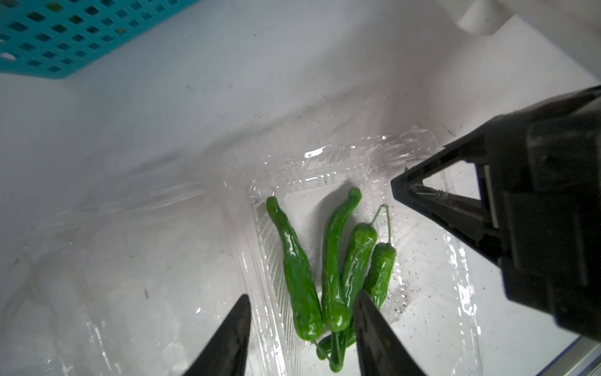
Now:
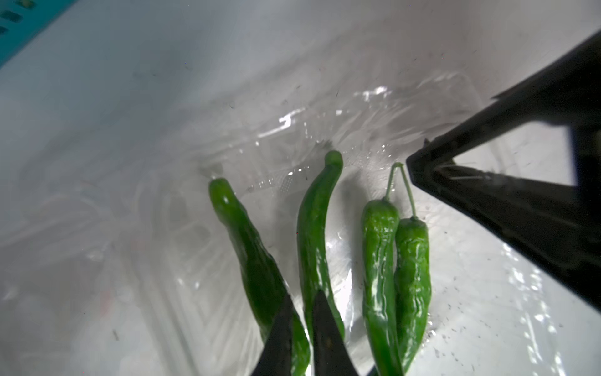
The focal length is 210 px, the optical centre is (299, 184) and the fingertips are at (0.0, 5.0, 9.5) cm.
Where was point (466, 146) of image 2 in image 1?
[428, 172]
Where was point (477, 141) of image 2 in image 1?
[435, 170]
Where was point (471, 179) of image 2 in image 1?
[430, 194]
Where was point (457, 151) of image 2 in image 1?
[423, 176]
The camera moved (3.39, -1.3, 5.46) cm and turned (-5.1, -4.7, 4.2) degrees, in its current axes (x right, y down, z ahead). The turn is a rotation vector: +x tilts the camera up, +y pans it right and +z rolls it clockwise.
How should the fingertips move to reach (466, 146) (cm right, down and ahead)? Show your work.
In image 1: (428, 172)
Lens distortion: small, but non-square pixels can throw off triangulation
Estimated depth ≈ 8.0 cm
Right of the camera = (x − centre x) × depth ÷ focal length = (466 − 299) × 8.0 ÷ 210 = 6.4 cm
Down from the camera = (y − centre y) × depth ÷ focal length = (146 − 184) × 8.0 ÷ 210 = -1.4 cm
From the fingertips = (right, down, depth) − fingertips = (6.4, -1.4, 8.0) − (0.0, 5.0, 9.5) = (6.4, -6.4, -1.5) cm
Would closing now pinch that exact spot? no
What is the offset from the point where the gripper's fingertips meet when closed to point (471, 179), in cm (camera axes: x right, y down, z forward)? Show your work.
In image 1: (430, 194)
Lens distortion: small
Without the rotation = (430, 194) rotated by (5.1, 4.7, -4.2) degrees = (455, 164)
Disparity in x = 455 − 471 = -16 px
Pixels from centre = 455 − 299 = 156 px
Depth = (focal length × move right − pixels from centre × move ahead) ÷ disparity = (210 × 3.39 − 156 × 5.46) ÷ (-16) = (711.9 − 851.76) ÷ (-16) = -139.86 ÷ (-16) = 8.7 cm
Right of the camera = (x − centre x) × depth ÷ focal length = (471 − 299) × 8.7 ÷ 210 = 7.1 cm
Down from the camera = (y − centre y) × depth ÷ focal length = (179 − 184) × 8.7 ÷ 210 = -0.2 cm
From the fingertips = (right, down, depth) − fingertips = (7.1, -0.2, 8.7) − (0.0, 5.0, 9.5) = (7.1, -5.2, -0.8) cm
Would closing now pinch that exact spot? no
